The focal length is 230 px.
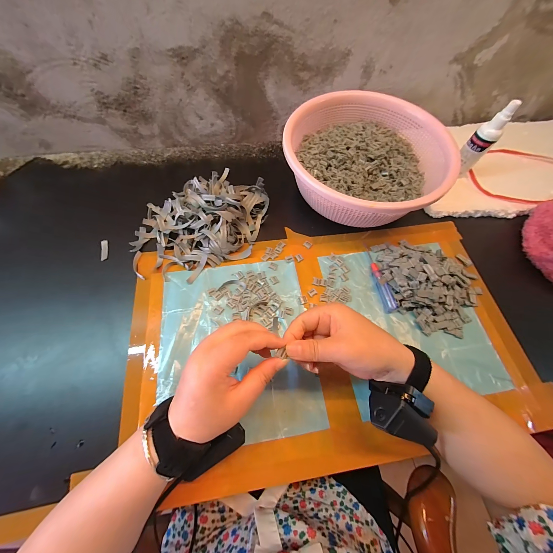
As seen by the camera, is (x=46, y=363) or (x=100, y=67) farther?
(x=100, y=67)

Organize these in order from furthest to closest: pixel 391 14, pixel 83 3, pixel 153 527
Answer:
1. pixel 153 527
2. pixel 391 14
3. pixel 83 3

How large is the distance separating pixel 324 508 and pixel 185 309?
1.249ft

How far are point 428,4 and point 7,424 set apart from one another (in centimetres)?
80.6

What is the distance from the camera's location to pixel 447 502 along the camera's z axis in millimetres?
333

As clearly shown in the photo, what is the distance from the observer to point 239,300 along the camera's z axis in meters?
0.355

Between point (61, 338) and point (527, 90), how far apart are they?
0.950 meters

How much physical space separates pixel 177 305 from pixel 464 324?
428mm

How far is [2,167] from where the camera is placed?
1.501 feet

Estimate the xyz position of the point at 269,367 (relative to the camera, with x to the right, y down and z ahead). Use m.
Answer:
(-0.006, 0.087, 0.225)

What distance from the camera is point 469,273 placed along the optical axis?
0.382 m

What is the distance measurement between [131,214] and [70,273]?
0.131m

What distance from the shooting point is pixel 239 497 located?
37.8cm

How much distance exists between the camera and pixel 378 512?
1.444ft

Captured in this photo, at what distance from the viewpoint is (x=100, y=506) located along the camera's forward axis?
0.199 meters

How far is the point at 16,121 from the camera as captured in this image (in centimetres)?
42.2

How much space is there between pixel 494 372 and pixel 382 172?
0.357 metres

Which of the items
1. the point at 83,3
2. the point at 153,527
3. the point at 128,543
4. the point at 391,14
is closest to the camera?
the point at 128,543

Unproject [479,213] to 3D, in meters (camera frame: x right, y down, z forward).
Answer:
(0.367, -0.114, 0.422)

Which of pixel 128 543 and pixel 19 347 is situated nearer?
pixel 128 543

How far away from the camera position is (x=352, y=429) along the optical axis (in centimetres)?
29.0

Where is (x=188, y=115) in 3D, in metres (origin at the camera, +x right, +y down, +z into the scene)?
(-0.169, -0.307, 0.447)

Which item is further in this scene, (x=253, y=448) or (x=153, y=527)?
(x=153, y=527)
